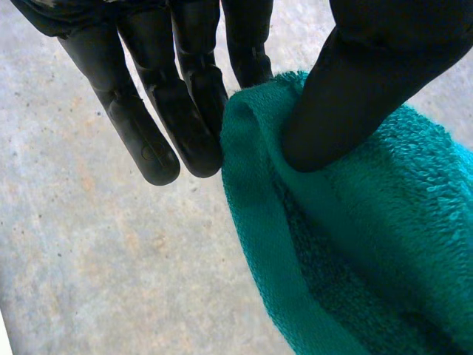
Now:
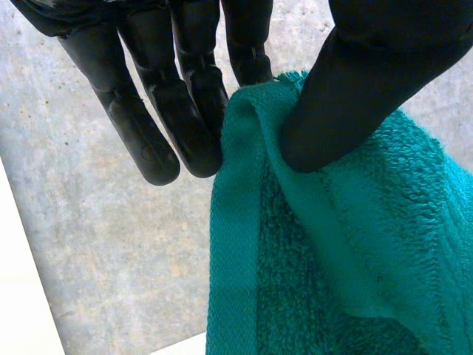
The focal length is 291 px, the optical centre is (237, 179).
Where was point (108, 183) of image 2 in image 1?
[102, 290]
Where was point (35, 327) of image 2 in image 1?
out of view
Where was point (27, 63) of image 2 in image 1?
[22, 181]
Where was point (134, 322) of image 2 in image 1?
out of view
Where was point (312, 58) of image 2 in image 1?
hidden
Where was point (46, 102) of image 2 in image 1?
[40, 216]
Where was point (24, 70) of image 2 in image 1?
[18, 188]
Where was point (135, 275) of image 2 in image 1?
out of view
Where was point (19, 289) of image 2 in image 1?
out of view
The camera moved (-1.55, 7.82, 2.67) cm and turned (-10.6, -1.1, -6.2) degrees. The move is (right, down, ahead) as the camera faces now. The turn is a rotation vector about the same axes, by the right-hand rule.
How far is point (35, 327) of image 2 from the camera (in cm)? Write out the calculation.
In image 1: out of view, so can't triangulate
Depth ≈ 51.6 cm
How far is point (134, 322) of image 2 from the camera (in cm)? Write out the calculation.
In image 1: out of view, so can't triangulate
Depth ≈ 60.1 cm
